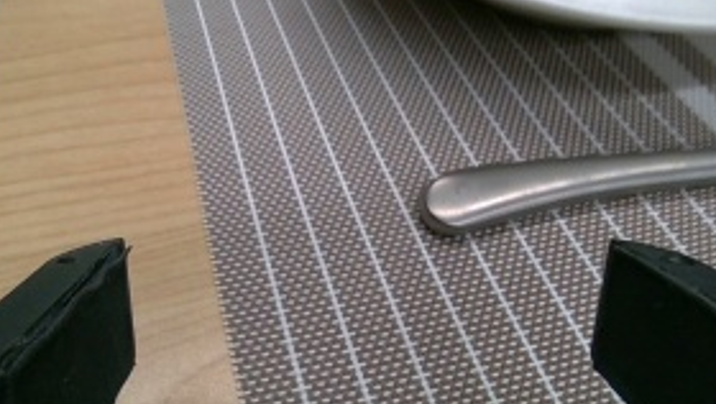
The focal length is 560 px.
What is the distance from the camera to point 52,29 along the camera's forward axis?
19.2 centimetres

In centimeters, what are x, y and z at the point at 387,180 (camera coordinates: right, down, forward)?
(0.8, -0.6, 15.5)

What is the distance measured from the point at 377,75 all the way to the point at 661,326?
0.124 m

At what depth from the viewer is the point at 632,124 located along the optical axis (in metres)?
0.176

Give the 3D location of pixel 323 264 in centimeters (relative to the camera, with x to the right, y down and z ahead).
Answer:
(-0.9, 1.6, 13.6)

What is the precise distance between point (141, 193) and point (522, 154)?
0.108 meters

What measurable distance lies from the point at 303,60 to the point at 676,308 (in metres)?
0.140

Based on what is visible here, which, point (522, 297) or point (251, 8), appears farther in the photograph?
point (251, 8)

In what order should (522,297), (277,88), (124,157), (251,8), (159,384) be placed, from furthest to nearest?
(251,8) > (277,88) > (124,157) > (522,297) > (159,384)

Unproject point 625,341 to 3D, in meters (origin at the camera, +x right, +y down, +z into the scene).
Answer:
(0.042, 0.022, 0.089)

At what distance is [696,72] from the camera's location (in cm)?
19.4

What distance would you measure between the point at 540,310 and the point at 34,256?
124 mm

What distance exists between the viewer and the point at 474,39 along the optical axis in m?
0.200

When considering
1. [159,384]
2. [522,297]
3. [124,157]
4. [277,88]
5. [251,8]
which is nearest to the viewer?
[159,384]

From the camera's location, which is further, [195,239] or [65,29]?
[65,29]

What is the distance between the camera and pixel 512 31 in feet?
0.669

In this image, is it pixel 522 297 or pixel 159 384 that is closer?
pixel 159 384

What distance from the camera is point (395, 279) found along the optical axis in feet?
0.441

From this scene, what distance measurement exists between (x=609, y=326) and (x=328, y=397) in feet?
0.184

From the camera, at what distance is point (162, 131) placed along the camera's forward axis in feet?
0.532

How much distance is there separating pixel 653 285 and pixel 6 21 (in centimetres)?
21.6

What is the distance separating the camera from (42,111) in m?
0.165

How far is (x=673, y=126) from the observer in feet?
0.579
